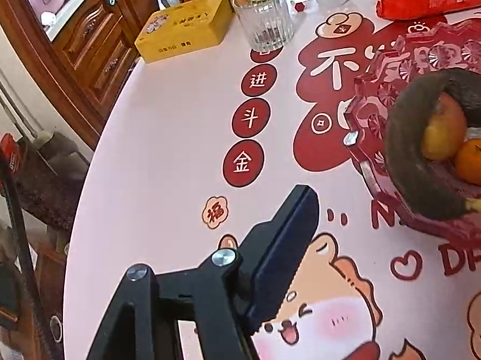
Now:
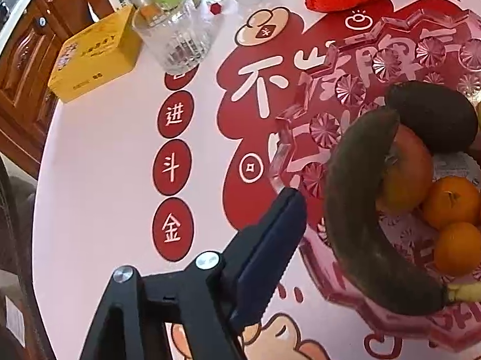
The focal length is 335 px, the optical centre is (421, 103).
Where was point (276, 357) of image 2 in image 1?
[312, 269]
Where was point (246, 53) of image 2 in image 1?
[324, 43]
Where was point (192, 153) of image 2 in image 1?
[271, 108]
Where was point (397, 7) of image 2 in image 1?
[450, 23]
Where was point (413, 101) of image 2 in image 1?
[457, 80]
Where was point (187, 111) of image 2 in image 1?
[270, 79]
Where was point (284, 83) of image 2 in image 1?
[355, 67]
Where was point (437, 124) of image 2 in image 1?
[472, 98]
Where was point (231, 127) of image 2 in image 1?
[308, 93]
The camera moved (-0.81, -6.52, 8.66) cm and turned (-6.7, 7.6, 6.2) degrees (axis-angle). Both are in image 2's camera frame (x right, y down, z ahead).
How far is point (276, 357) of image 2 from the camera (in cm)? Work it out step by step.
Same point in image 1: (312, 269)
Lens distortion: too large to triangulate
Depth ≈ 18.9 cm
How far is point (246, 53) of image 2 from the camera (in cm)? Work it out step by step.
Same point in image 1: (324, 43)
Lens distortion: too large to triangulate
Depth ≈ 35.8 cm
